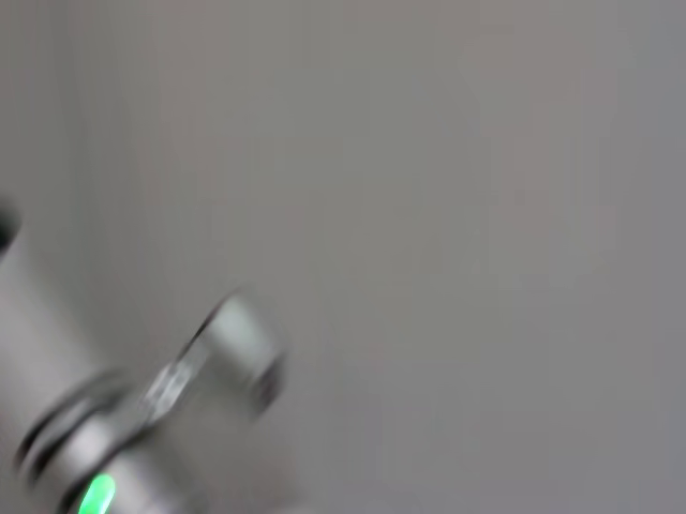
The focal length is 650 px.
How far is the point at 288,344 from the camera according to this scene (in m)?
0.68
